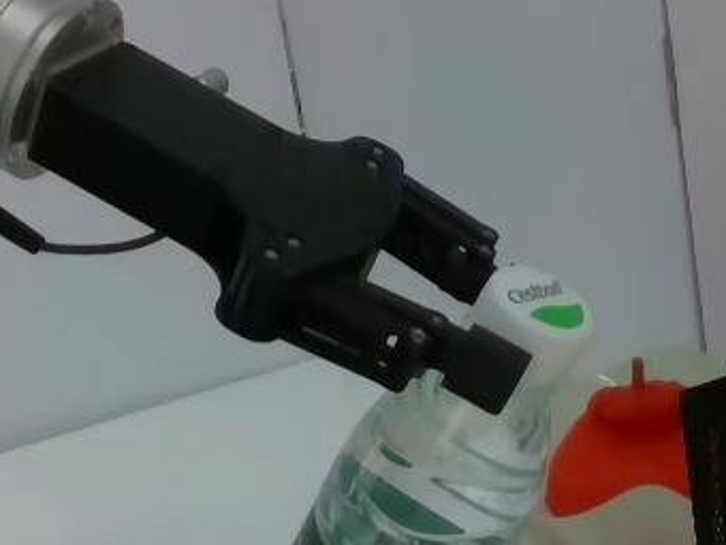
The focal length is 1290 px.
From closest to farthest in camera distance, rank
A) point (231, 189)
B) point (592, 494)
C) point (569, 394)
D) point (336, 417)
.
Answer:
point (231, 189) → point (592, 494) → point (569, 394) → point (336, 417)

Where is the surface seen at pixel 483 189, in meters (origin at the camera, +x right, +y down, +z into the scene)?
(0.079, -0.054, 0.844)

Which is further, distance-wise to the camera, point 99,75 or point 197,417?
point 197,417

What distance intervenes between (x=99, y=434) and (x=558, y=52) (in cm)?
41.1

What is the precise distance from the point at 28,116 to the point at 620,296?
0.47 meters

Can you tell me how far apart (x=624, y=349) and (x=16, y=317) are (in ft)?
1.42

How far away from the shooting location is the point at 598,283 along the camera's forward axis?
76.7 cm

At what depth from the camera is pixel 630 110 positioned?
2.333ft

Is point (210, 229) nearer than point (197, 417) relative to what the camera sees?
Yes

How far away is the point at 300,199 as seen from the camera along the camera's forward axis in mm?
353

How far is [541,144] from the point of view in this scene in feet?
2.57

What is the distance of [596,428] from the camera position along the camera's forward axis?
53.7 cm

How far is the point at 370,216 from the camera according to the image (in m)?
0.36

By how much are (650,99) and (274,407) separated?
1.156 ft

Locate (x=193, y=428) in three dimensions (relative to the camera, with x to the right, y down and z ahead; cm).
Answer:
(-11.6, 10.7, 88.5)

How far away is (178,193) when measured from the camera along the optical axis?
35.3 cm

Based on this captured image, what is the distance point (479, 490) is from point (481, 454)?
1.1cm

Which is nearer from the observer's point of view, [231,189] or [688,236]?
[231,189]

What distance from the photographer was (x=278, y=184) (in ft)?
1.16

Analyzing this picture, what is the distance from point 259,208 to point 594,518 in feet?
0.63

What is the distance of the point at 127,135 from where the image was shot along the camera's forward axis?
1.150 ft

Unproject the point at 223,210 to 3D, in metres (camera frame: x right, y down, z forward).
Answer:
(-0.038, -0.017, 0.352)

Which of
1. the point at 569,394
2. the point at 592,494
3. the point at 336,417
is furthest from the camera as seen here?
the point at 336,417
